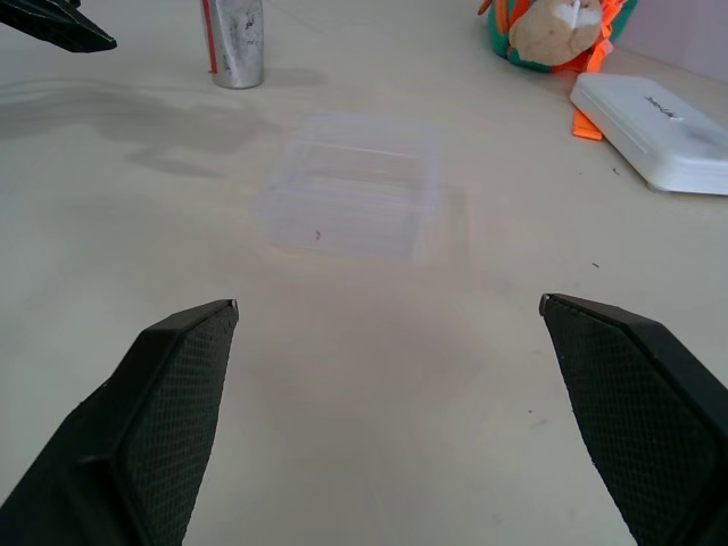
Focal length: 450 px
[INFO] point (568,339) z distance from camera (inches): 4
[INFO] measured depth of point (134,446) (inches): 2
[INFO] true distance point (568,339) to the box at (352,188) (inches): 10
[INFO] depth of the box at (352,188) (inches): 13
